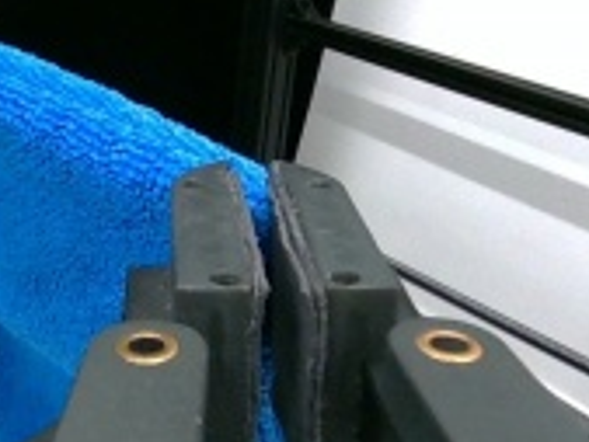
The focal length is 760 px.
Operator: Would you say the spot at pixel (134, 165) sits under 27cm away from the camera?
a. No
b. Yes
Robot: b
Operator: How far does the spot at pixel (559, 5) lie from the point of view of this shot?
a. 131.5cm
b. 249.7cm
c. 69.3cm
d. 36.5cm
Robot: a
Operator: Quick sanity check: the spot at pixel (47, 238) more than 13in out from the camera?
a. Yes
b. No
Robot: b
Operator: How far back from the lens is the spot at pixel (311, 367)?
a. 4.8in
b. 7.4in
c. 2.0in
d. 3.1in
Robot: d
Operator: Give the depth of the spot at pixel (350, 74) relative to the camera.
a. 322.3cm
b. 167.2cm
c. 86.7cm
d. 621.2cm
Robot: b
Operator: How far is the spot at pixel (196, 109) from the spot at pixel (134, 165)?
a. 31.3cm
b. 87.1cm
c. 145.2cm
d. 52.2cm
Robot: c
